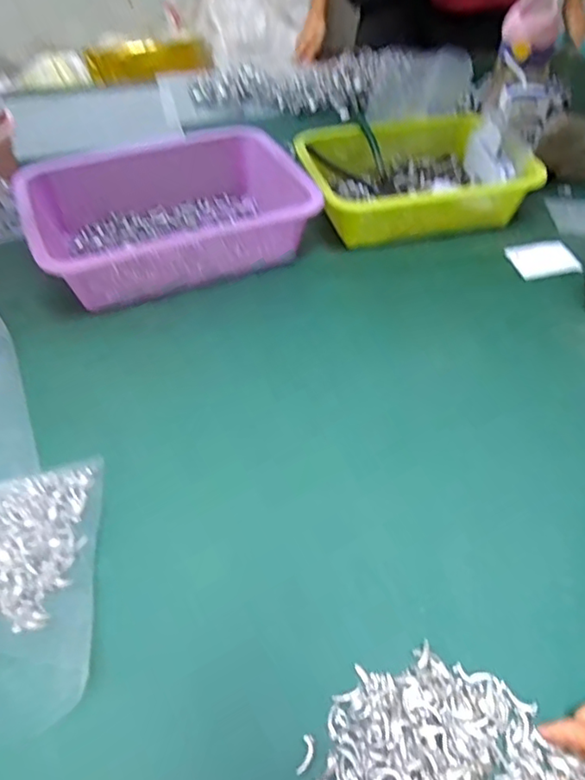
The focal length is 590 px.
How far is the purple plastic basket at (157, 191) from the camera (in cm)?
68.1
